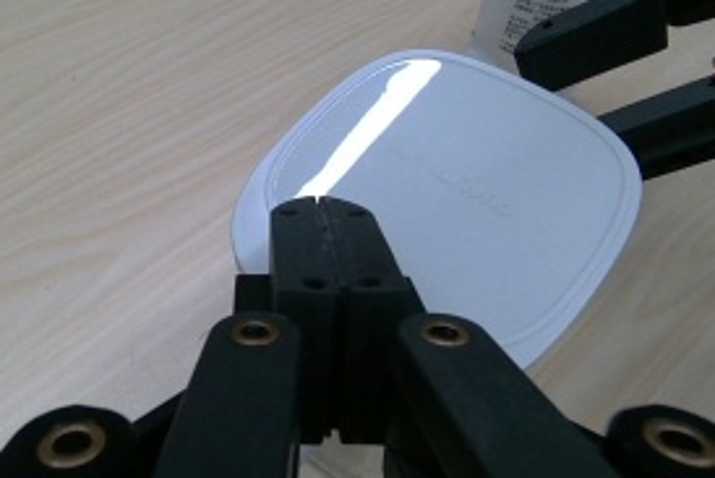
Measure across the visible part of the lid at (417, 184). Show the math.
Real size ≈ 7.2 cm
Edges: (283, 139), (617, 253)
Size in the image = √((617 - 283)² + (253 - 139)²) = 353 px
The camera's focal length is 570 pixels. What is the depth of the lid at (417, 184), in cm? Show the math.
Depth = focal length × real size / size in the image = 570 × 7.2 / 353 = 11.6 cm
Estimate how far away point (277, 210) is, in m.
0.111
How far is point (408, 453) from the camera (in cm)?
7.5
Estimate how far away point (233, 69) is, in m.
0.340
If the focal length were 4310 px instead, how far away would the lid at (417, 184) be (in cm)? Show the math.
Depth = focal length × real size / size in the image = 4310 × 7.2 / 353 = 87.9 cm
